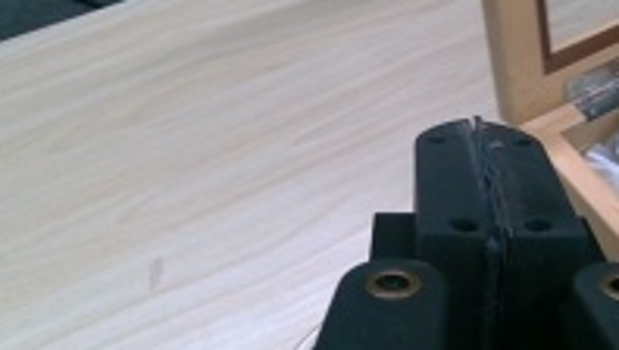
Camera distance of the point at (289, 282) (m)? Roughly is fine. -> Roughly 0.33 meters.
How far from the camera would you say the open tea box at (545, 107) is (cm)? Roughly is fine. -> That's 28 centimeters.
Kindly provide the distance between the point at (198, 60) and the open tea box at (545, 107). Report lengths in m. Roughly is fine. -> They're about 0.24 meters apart.
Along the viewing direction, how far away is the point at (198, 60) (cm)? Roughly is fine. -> Its depth is about 44 centimeters.
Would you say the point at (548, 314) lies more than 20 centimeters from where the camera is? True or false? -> false
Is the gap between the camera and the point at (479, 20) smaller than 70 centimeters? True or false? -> true
